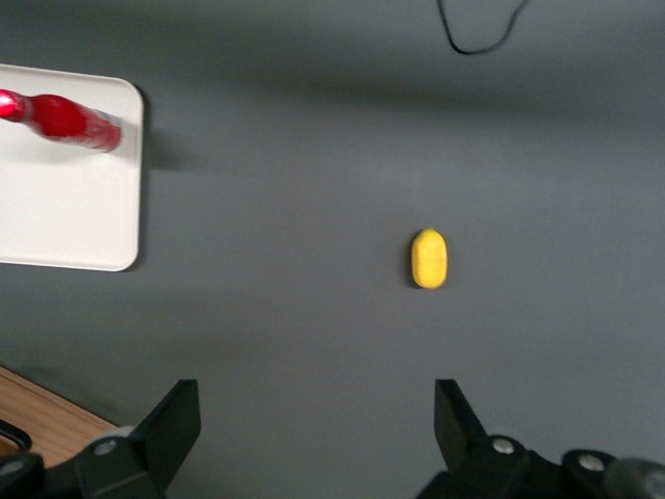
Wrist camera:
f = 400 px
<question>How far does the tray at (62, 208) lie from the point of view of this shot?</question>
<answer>roughly 56.7 cm</answer>
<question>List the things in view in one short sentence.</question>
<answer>A red bottle on a white tray, a small yellow object, a dark cable, a wooden item with a black handle and black gripper parts are on or above a grey surface.</answer>
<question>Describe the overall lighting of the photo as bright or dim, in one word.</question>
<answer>Dim</answer>
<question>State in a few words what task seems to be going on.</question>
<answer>Robotic tabletop object handling</answer>
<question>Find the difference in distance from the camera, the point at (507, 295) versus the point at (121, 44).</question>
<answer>roughly 9.6 cm</answer>
